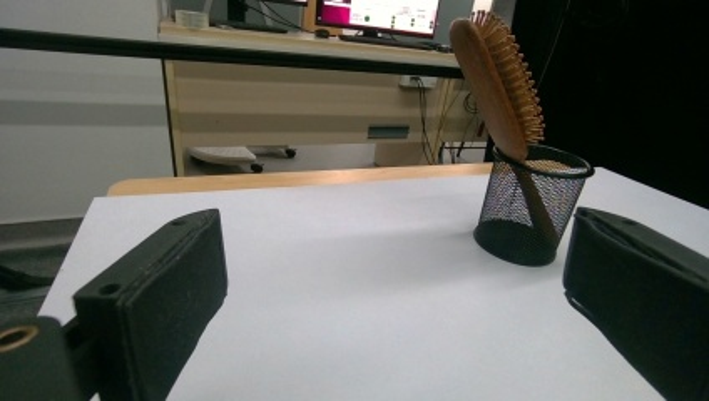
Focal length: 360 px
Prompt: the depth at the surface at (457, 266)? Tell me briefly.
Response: Looks like 33.3 cm.

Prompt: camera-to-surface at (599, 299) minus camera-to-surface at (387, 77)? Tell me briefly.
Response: About -144.2 cm.

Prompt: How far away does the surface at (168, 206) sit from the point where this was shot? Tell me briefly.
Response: 36.8 cm or so.

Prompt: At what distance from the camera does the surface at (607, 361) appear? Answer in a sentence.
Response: Its depth is about 24.7 cm.

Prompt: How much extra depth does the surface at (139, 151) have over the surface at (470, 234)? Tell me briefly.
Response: By about 88.1 cm.

